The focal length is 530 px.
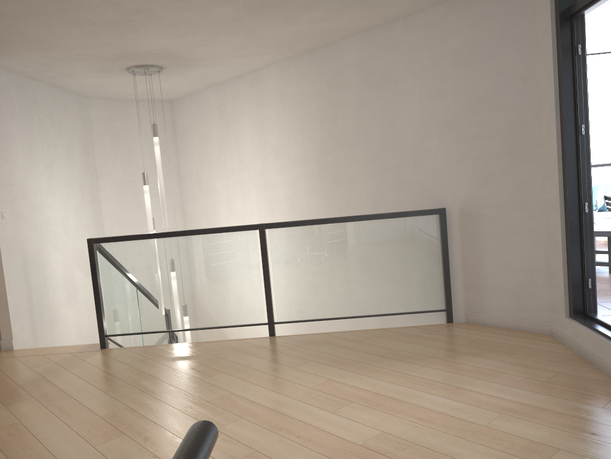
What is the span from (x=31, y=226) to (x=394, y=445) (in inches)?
176

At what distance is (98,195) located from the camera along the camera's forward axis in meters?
7.08

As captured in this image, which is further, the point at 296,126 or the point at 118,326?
the point at 296,126

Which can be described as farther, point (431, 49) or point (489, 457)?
point (431, 49)

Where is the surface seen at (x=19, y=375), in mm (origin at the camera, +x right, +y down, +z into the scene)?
(-2290, 1163, 4235)

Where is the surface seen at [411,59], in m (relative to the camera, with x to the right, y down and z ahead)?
(0.94, -1.50, 4.67)

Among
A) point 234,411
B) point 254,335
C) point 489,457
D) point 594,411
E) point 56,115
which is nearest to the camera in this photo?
point 489,457

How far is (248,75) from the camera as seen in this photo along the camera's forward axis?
6407 millimetres

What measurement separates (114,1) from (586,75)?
329 cm

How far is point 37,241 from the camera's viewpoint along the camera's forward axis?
18.2ft

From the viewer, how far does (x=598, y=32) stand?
7217 mm

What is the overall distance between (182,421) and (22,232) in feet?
10.6

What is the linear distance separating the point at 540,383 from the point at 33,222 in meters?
4.94

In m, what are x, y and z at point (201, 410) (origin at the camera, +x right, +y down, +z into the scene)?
(-0.63, 1.10, 3.22)

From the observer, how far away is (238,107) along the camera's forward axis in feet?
21.8

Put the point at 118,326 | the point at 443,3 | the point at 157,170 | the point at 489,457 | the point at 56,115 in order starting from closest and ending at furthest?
1. the point at 489,457
2. the point at 443,3
3. the point at 118,326
4. the point at 157,170
5. the point at 56,115

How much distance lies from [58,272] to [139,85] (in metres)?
2.44

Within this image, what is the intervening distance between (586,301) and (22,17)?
4.52 meters

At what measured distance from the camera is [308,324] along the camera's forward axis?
6.16m

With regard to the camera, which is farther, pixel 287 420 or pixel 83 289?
pixel 83 289

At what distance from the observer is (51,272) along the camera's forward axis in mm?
5757

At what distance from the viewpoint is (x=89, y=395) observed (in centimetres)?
365

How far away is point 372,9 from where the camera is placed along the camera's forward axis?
14.4 feet
